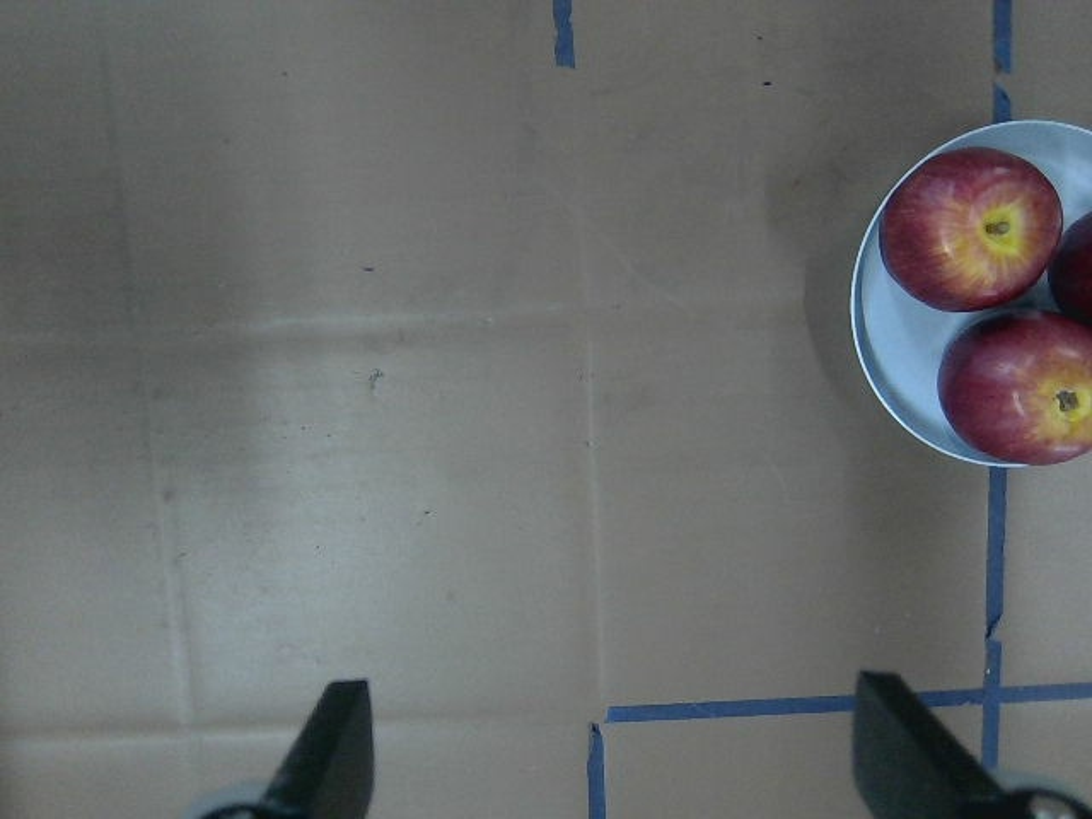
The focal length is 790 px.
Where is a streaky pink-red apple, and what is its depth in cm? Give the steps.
Position in the image: (973, 222)
Endpoints: (913, 171), (1029, 287)
Size in pixels = √((1029 − 913)² + (287 − 171)²) = 164 px
Physical size ≈ 7.7 cm
Depth = focal length × physical size / size in pixels = 790 × 7.7 / 164 = 37.1 cm
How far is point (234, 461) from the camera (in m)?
0.452
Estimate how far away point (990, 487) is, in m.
0.453
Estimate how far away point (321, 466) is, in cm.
45.2
